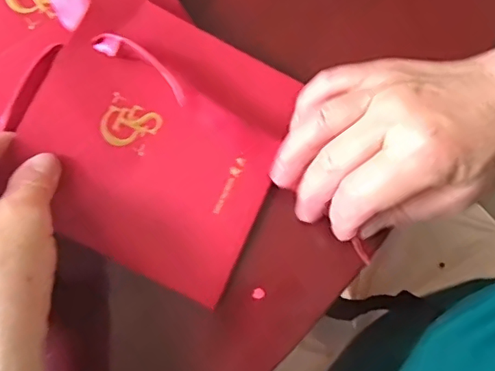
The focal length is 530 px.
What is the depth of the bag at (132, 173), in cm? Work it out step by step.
Edges: (38, 89), (263, 200)
Physical span: about 14.0 cm
Span in pixels = sqrt((263 - 38)^2 + (200 - 89)^2) = 251 px
Distance from the camera = focal length * physical span / span in pixels = 530 * 14.0 / 251 = 29.6 cm
